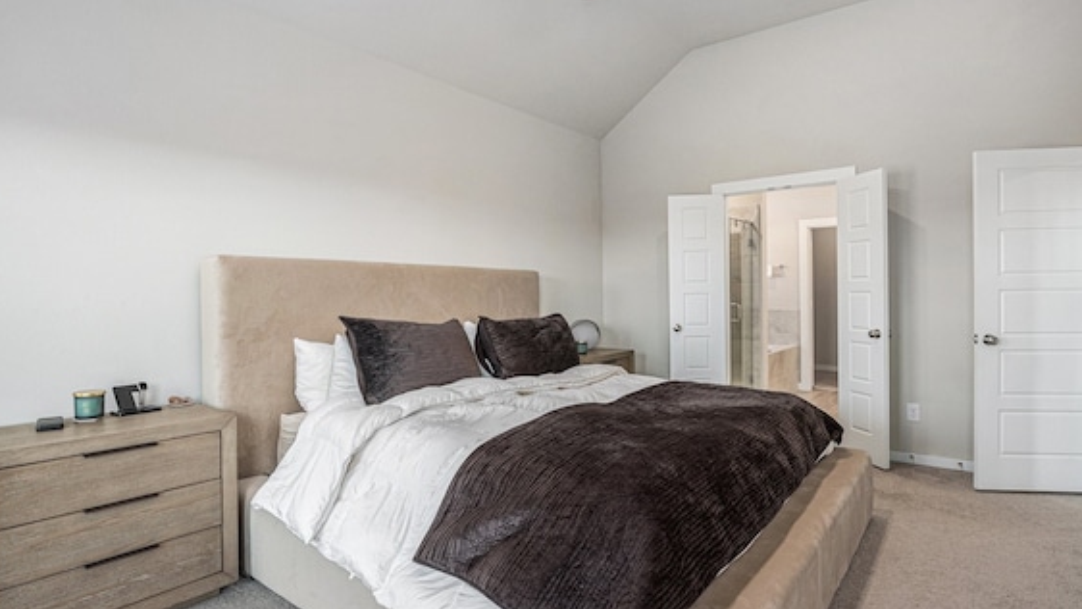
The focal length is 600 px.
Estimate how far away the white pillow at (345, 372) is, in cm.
291.2
